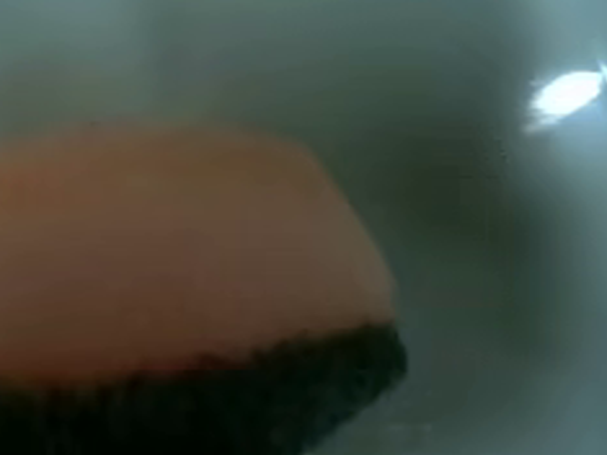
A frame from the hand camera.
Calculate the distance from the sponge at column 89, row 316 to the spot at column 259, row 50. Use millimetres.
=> Approx. 36 mm.
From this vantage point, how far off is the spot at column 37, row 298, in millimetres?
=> Approx. 70 mm.
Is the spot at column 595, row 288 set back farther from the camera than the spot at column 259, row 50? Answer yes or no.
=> Yes.
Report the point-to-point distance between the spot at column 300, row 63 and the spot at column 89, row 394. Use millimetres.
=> Approx. 44 mm.
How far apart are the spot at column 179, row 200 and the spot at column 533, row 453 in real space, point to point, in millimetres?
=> Approx. 75 mm.
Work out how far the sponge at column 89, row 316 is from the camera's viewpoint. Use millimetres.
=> Approx. 71 mm.
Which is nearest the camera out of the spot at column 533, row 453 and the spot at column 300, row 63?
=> The spot at column 300, row 63.
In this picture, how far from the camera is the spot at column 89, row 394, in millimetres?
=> Approx. 69 mm.
